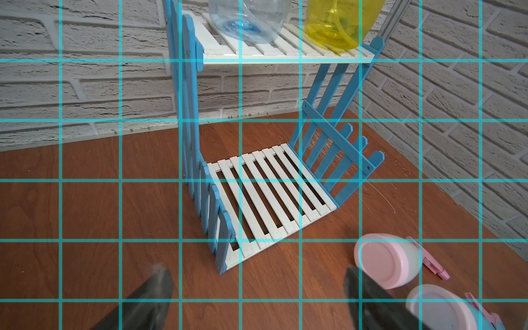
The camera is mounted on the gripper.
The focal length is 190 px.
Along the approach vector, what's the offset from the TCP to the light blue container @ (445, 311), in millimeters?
92 millimetres.
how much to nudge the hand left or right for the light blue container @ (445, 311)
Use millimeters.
Right by 273 millimetres.
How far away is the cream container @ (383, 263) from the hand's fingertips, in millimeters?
317 millimetres.
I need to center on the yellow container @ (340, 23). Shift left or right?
Right.
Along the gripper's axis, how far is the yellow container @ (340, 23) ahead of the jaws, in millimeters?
214 millimetres.
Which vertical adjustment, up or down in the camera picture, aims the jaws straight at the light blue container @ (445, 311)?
Down.
